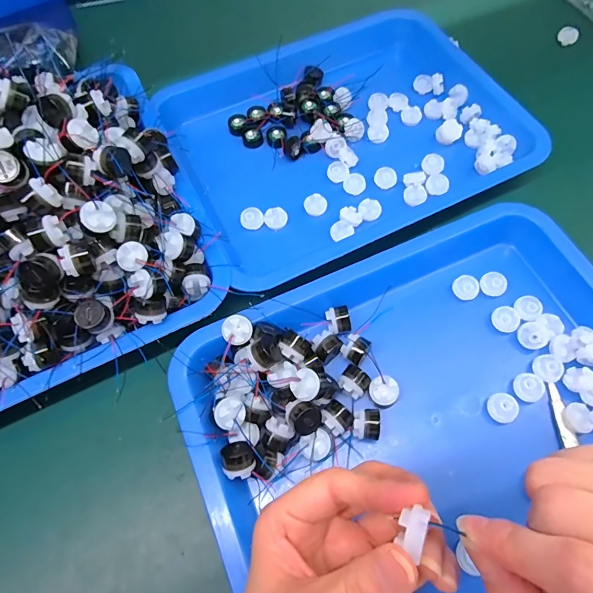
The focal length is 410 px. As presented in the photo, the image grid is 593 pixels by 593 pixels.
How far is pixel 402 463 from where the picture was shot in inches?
11.31

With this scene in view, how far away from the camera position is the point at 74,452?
1.006 ft

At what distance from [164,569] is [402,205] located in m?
0.34

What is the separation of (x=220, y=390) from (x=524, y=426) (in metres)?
0.22

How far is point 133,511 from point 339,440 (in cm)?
15.3

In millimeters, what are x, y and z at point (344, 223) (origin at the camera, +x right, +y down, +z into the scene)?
(43, -65, 367)

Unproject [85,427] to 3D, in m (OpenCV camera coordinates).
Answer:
(-0.154, 0.096, 0.310)

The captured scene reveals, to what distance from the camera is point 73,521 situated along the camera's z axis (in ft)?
0.95

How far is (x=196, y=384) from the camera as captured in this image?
298 mm

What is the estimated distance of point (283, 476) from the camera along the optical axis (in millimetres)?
278

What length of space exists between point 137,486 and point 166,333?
0.365ft

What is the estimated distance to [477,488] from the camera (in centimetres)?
27.0

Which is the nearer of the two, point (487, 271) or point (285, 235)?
point (487, 271)

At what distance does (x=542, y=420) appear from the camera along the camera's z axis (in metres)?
0.29

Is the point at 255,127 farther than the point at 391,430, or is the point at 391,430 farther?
the point at 255,127

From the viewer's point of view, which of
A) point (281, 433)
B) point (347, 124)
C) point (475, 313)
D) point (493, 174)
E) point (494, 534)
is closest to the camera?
point (494, 534)

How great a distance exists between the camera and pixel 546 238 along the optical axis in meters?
0.33

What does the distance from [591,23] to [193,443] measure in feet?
2.03

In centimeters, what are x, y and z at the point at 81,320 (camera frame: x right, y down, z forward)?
(-14.8, 1.6, 29.3)

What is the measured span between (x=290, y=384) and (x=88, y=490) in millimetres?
165

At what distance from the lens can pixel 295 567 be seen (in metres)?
0.18

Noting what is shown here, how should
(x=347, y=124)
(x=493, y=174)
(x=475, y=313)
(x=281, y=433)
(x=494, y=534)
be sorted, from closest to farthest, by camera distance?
(x=494, y=534) < (x=281, y=433) < (x=475, y=313) < (x=493, y=174) < (x=347, y=124)

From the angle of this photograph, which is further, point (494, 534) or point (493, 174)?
point (493, 174)
